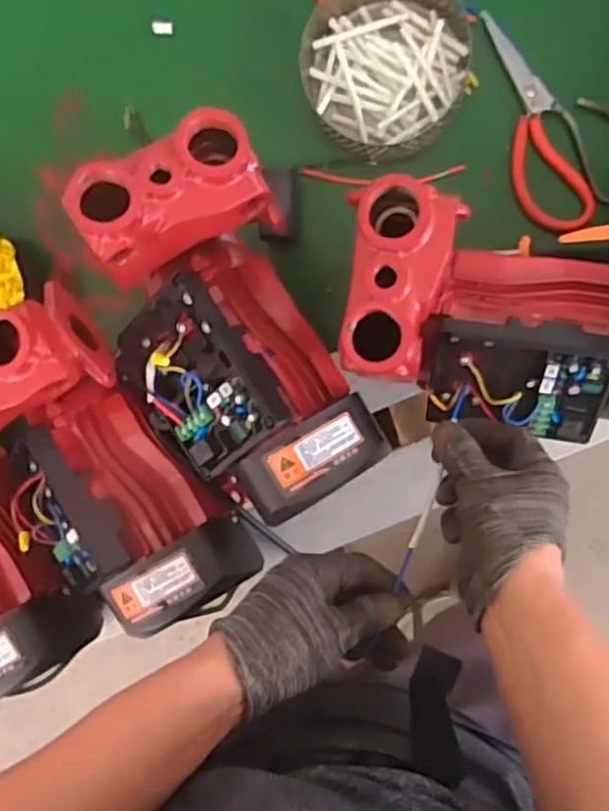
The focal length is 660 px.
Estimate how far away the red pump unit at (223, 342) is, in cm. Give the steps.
Edges: (134, 150), (299, 515)
Actual size ~ 27.0 cm
Apparent size = sqrt((299 - 134)**2 + (515 - 150)**2) = 401 px
Depth = focal length * actual size / apparent size = 660 * 27.0 / 401 = 44.4 cm
